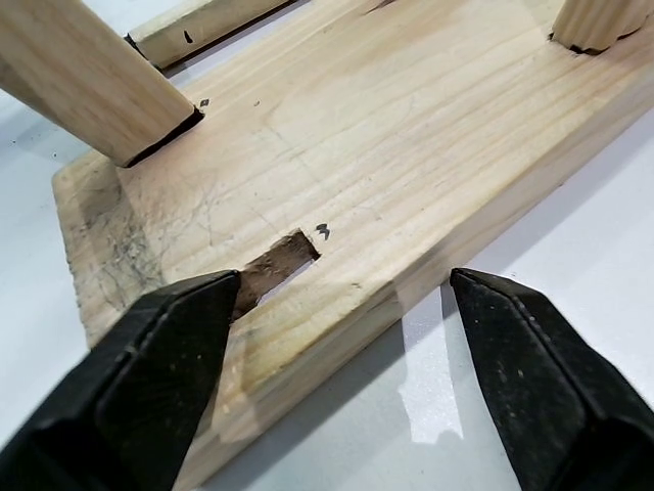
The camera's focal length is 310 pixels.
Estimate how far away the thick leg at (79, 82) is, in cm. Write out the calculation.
Physical size ≈ 4.0 cm
Edge pixels: (48, 117), (120, 37)
Apparent size = √((120 − 48)² + (117 − 37)²) = 108 px
Depth = focal length × physical size ÷ apparent size = 310 × 4.0 ÷ 108 = 11.5 cm
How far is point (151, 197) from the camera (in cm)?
12.5
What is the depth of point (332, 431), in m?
0.099
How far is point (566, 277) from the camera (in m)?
0.106
